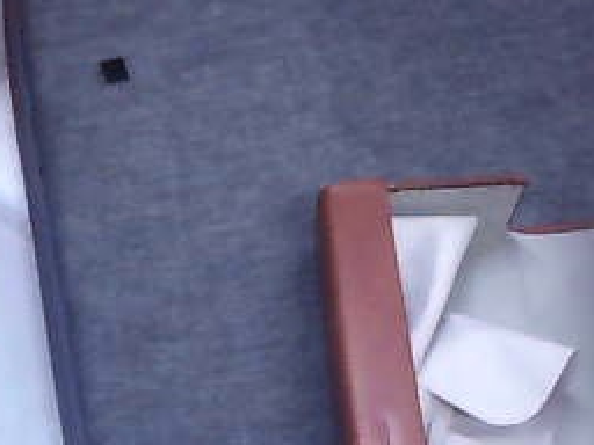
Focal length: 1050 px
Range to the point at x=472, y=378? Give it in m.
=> It's about 0.297 meters away.
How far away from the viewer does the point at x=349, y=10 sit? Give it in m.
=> Its depth is about 0.403 meters.
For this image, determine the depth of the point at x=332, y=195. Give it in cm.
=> It's roughly 31.4 centimeters from the lens.
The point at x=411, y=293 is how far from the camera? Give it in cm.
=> 31.0 centimeters, roughly.
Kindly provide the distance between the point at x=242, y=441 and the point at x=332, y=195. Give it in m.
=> Approximately 0.077 meters.
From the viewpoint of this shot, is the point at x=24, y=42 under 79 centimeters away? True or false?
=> true
